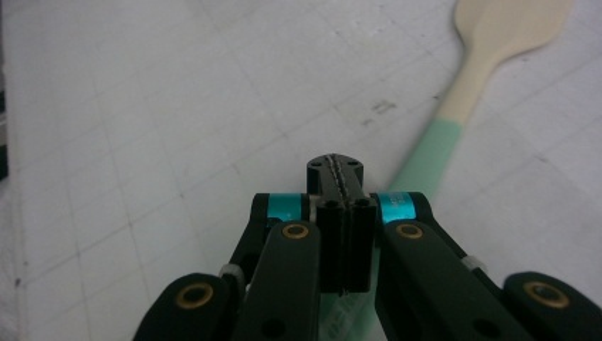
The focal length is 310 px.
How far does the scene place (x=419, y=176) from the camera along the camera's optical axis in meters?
0.107

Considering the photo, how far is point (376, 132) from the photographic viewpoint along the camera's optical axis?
0.389 ft

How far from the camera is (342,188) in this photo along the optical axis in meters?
0.079

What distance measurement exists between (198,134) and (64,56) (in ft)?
0.381

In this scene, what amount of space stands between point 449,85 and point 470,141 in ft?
0.085

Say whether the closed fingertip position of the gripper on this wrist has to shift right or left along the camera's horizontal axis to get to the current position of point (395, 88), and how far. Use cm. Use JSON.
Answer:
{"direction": "right", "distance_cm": 3.0}

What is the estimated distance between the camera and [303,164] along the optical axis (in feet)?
0.391

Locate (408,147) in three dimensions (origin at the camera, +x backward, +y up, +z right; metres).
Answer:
(-0.114, 0.009, 0.040)

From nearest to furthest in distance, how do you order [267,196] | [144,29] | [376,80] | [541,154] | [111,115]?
[267,196]
[541,154]
[376,80]
[111,115]
[144,29]

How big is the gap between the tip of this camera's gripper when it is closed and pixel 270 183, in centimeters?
2.1

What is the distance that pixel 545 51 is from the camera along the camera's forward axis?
119mm

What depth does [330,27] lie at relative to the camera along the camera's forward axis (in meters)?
0.148

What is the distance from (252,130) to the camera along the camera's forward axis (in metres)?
0.131

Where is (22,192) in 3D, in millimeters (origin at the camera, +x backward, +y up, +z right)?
(-142, -10, -129)

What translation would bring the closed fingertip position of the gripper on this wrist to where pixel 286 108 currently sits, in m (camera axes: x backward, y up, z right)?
(-0.020, 0.033, -0.015)

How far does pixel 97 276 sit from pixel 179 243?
0.035 meters

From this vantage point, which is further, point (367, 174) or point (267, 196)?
point (367, 174)

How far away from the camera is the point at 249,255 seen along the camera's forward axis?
2.77 inches

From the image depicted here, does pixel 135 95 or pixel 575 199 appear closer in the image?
pixel 575 199

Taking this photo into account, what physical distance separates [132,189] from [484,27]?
0.539 feet

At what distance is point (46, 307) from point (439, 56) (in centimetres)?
18.4

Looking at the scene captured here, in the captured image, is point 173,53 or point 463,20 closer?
point 463,20

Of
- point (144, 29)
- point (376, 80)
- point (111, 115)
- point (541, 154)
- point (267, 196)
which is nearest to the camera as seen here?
point (267, 196)

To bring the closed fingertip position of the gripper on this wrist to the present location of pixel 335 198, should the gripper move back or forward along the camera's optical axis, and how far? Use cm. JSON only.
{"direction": "back", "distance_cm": 3.7}

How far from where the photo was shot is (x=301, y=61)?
0.466 feet

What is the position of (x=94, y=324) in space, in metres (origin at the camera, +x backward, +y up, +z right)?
(-0.109, -0.055, -0.073)

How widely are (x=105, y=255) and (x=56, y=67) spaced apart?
0.127m
